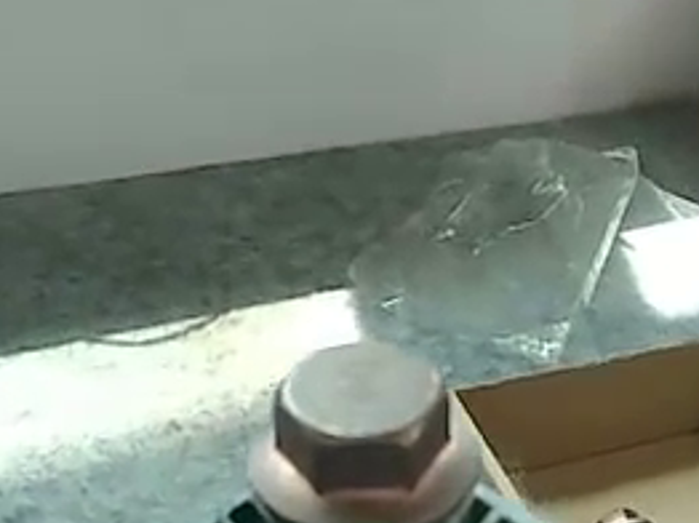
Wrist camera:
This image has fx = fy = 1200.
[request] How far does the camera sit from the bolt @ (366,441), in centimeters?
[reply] The camera is 10.9 centimeters from the bolt @ (366,441).
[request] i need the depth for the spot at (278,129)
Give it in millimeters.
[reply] That's 567 millimeters.
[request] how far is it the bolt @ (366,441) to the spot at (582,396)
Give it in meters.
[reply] I get 0.308 meters.
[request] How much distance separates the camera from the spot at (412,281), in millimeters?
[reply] I'd estimate 506 millimeters.
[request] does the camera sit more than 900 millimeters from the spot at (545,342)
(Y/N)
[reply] N
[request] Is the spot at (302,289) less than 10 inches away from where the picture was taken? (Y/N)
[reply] N
